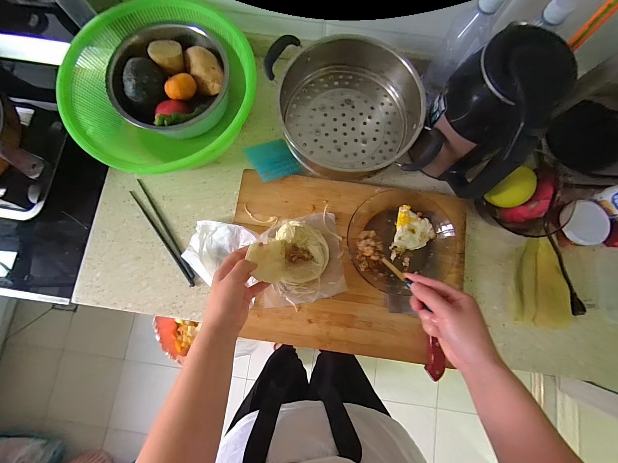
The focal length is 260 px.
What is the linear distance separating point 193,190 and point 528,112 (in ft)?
1.832

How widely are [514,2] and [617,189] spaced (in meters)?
0.378

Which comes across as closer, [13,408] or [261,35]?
[261,35]

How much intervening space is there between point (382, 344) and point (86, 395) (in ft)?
5.404

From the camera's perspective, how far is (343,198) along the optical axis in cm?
51.9

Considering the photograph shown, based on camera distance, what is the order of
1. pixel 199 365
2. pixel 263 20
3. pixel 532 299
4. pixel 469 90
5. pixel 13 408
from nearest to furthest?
pixel 199 365, pixel 469 90, pixel 532 299, pixel 263 20, pixel 13 408

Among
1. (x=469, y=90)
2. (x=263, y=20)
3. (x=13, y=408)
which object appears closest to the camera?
(x=469, y=90)

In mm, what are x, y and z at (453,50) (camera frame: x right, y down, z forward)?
(249, -312, 450)

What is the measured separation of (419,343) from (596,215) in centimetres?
39.5

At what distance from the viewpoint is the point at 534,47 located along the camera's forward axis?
1.134ft

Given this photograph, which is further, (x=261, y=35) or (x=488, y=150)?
(x=261, y=35)

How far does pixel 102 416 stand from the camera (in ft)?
4.459

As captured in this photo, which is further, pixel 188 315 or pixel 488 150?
pixel 188 315

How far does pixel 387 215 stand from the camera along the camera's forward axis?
508 mm

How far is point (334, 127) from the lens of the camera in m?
0.525

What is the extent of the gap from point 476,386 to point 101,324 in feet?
5.656

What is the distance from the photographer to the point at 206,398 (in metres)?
0.318

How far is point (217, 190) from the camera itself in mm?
539

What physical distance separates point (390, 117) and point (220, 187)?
377 millimetres

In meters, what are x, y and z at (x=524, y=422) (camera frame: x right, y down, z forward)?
(0.226, 0.200, 0.274)

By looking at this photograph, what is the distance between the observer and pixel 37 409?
118.3cm

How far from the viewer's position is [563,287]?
45.9 cm

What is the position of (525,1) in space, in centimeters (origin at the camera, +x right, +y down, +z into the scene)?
(36.7, -39.0, 44.2)
